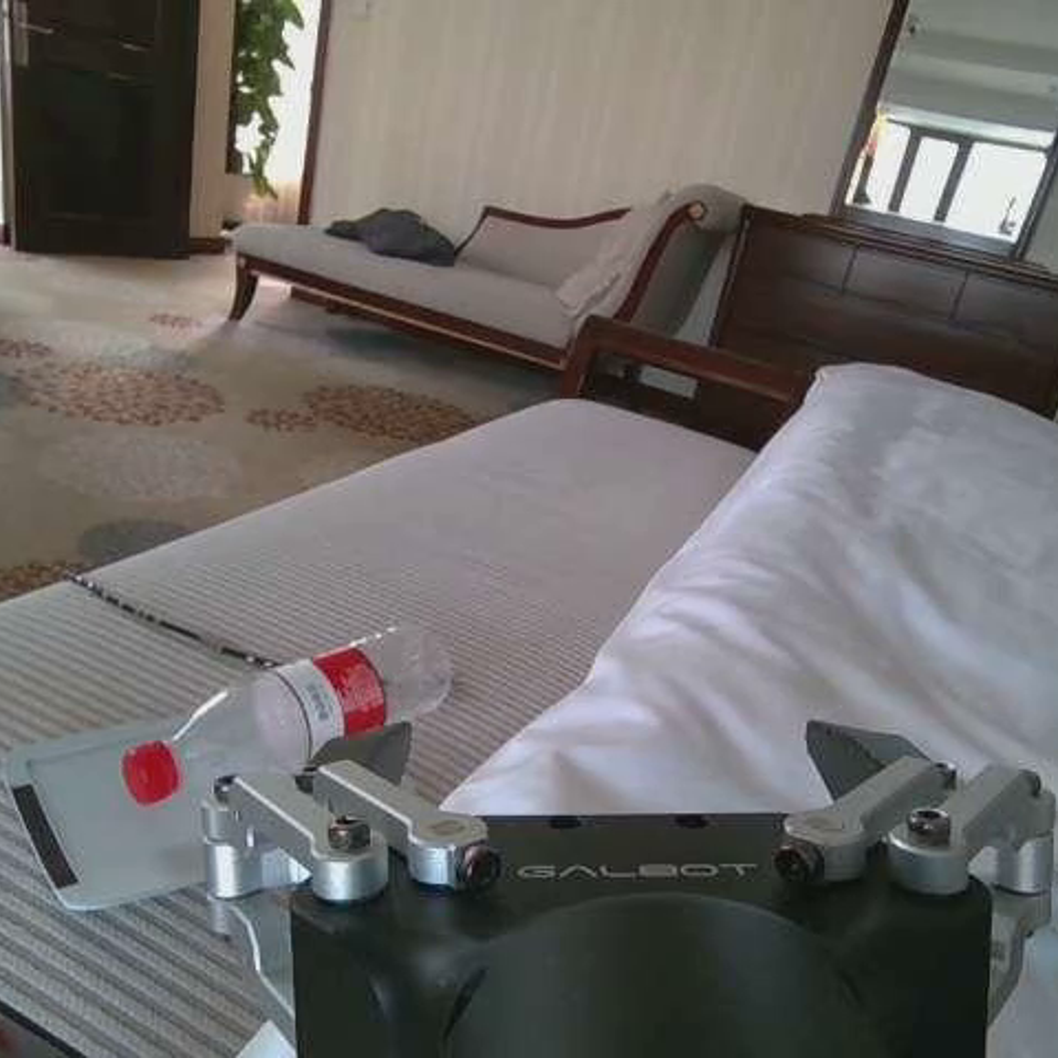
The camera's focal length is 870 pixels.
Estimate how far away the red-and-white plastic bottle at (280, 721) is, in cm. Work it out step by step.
Actual size ~ 22.1 cm
Edge pixels: (129, 788), (444, 650)
Apparent size = sqrt((444 - 129)**2 + (788 - 650)**2) = 344 px
Depth = focal length * actual size / apparent size = 870 * 22.1 / 344 = 55.9 cm
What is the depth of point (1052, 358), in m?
2.713
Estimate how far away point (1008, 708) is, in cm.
47.1
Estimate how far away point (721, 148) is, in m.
3.324
